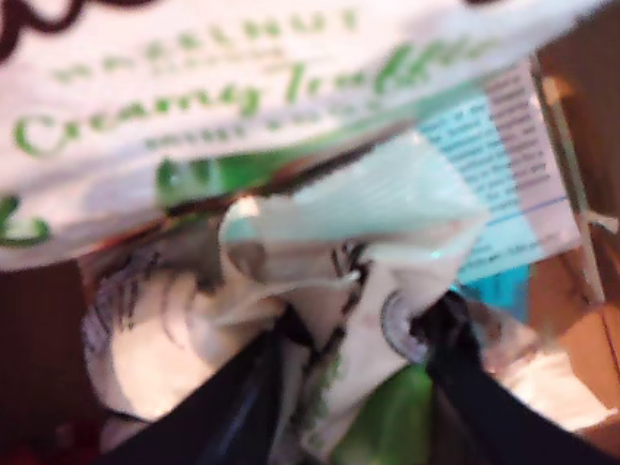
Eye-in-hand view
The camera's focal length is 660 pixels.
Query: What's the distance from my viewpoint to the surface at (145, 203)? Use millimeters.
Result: About 86 millimeters.
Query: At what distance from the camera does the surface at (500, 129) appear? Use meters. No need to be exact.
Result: About 0.14 meters.
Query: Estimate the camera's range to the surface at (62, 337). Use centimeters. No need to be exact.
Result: About 16 centimeters.
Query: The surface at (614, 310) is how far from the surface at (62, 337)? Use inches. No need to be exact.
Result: About 5 inches.
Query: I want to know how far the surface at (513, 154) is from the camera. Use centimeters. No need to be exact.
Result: About 14 centimeters.
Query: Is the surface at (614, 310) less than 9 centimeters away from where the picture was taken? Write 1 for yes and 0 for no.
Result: 0
